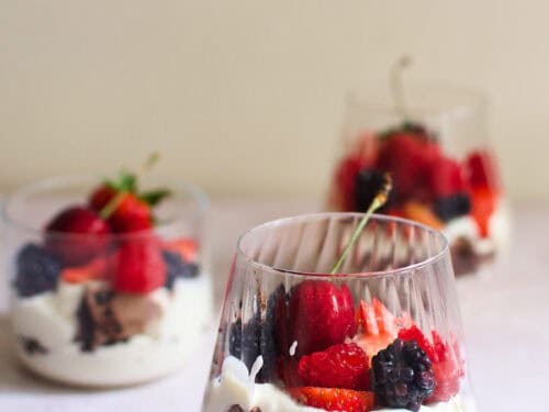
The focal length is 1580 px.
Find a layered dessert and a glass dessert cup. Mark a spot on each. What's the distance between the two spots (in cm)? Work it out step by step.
Layered dessert: pixel (109, 290), depth ~ 66.3 cm
Glass dessert cup: pixel (427, 167), depth ~ 71.3 cm
Offset across the image ~ 14.8 cm
Depth offset = 71.3 - 66.3 = 5.0 cm
Straight-line distance = sqrt(offset across the image**2 + depth offset**2) = sqrt(14.8**2 + 5.0**2) = 15.6 cm
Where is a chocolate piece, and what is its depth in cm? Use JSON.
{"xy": [112, 316], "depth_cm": 66.6}
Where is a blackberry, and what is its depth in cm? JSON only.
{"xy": [257, 336], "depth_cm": 52.0}
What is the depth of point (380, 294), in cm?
51.5
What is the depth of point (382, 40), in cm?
86.9
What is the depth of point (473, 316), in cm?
74.0
